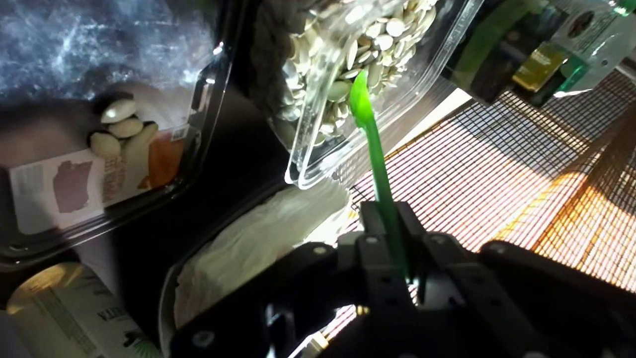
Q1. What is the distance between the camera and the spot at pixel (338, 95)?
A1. 24.6cm

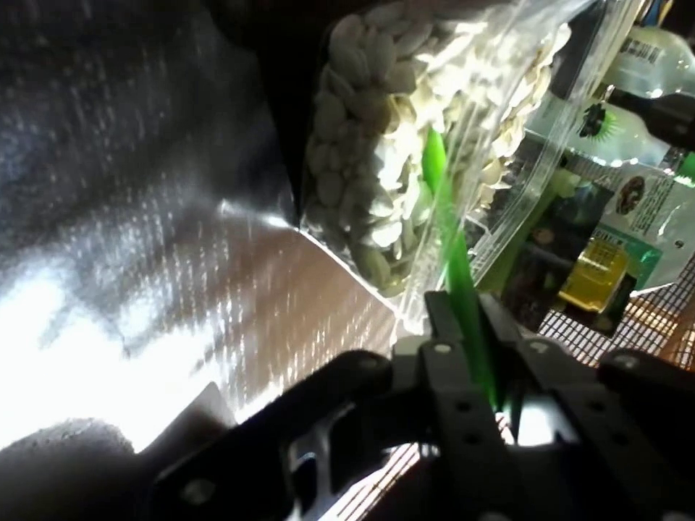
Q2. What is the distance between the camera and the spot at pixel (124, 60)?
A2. 11.7cm

